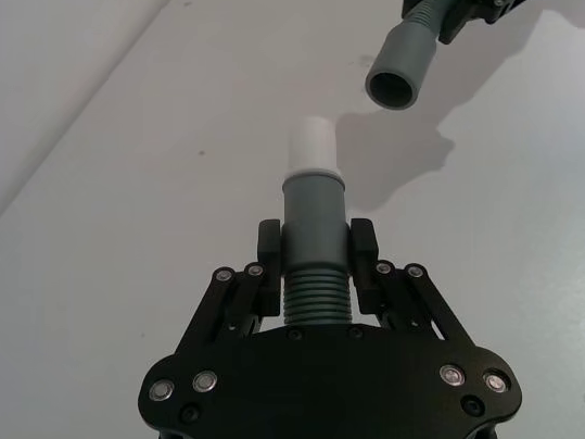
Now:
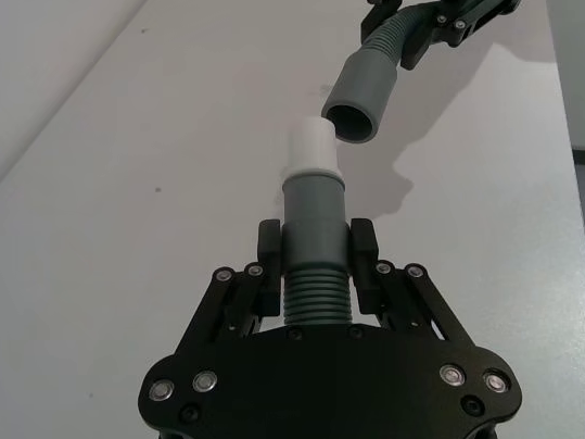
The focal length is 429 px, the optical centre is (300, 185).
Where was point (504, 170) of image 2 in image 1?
[549, 135]
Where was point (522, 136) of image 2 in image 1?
[571, 103]
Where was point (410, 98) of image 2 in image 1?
[456, 64]
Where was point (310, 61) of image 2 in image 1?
[355, 26]
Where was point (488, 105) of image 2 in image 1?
[536, 73]
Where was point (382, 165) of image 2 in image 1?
[425, 127]
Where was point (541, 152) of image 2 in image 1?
out of view
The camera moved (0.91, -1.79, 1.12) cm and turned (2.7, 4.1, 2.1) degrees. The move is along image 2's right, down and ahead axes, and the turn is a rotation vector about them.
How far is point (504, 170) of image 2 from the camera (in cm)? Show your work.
Same point in image 1: (549, 135)
Lens distortion: small
Without the rotation = (549, 135) rotated by (-2.7, -4.1, -2.1) degrees = (507, 149)
Disparity in y = 149 - 170 = -21 px
Pixels from centre = 149 - 185 = -36 px
Depth = (focal length · move down - pixels from centre · move ahead) / disparity = (429 · (-1.79) - (-36) · 1.12) / (-21) = (-767.91 - (-40.32)) / (-21) = -727.59 / (-21) = 34.6 cm
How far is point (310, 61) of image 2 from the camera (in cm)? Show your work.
Same point in image 1: (355, 26)
Lens distortion: small
Without the rotation = (355, 26) rotated by (-2.7, -4.1, -2.1) degrees = (318, 48)
Disparity in y = 48 - 61 = -13 px
Pixels from centre = 48 - 185 = -137 px
Depth = (focal length · move down - pixels from centre · move ahead) / disparity = (429 · (-1.79) - (-137) · 1.12) / (-13) = (-767.91 - (-153.44)) / (-13) = -614.47 / (-13) = 47.3 cm
